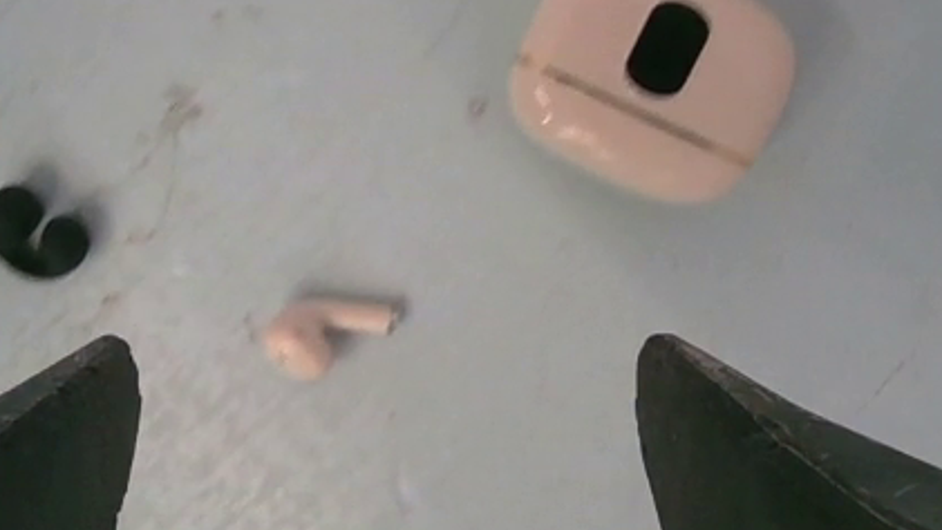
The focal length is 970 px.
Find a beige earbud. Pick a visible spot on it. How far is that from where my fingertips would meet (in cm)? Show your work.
Where the fingertips would meet: at (381, 354), depth ~ 14.9 cm
Beige earbud: at (354, 316), depth ~ 22.8 cm
Ahead = object depth - fingertip depth = 22.8 - 14.9 = 7.9 cm
Right of the fingertips ~ -0.7 cm
Down from the fingertips ~ 0.1 cm
Straight-line distance = sqrt(ahead**2 + right**2 + down**2) = sqrt(7.9**2 + (-0.7)**2 + 0.1**2) = 7.9 cm
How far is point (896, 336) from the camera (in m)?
0.211
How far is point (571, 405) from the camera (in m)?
0.227
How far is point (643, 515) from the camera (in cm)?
22.9
